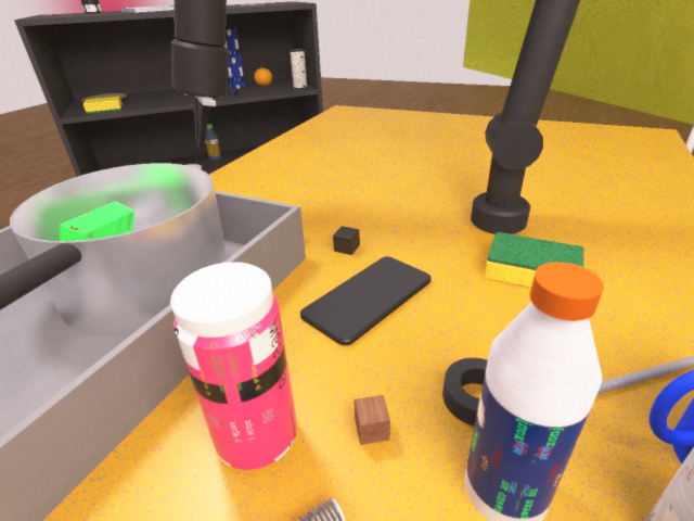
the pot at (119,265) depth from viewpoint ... 40.2cm
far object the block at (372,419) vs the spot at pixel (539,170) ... The spot at pixel (539,170)
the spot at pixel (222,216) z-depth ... 58.5cm
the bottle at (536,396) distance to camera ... 21.3cm
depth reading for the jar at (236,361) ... 25.6cm
